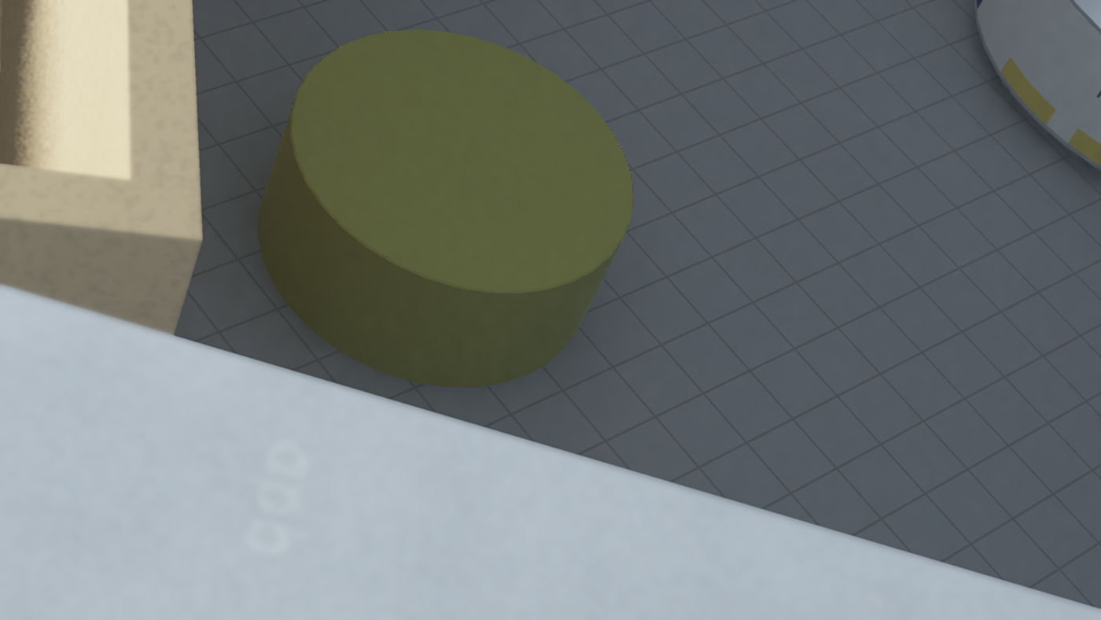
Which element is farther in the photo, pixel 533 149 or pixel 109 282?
pixel 533 149

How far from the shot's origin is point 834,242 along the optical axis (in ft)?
1.425

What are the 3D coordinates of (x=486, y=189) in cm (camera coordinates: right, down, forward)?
(-1.1, -2.0, 37.7)

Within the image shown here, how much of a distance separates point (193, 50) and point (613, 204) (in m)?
0.153

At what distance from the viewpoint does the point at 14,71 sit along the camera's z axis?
1.193ft

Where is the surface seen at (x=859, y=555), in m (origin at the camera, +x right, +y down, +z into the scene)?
(0.023, 0.019, 0.173)

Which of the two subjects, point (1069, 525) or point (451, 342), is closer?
point (451, 342)

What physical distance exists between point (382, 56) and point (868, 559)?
232mm

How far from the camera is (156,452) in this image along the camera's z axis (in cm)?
15.9

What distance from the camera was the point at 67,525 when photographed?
153 mm

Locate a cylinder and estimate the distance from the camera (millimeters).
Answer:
(443, 208), 371 millimeters

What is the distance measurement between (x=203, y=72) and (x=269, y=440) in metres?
0.257

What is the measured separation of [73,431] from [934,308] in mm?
293

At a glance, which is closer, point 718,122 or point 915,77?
point 718,122

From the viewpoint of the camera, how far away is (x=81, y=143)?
10.51 inches

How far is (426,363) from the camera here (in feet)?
1.231

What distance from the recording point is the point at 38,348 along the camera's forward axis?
0.162 m

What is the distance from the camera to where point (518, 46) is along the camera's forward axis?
0.442m
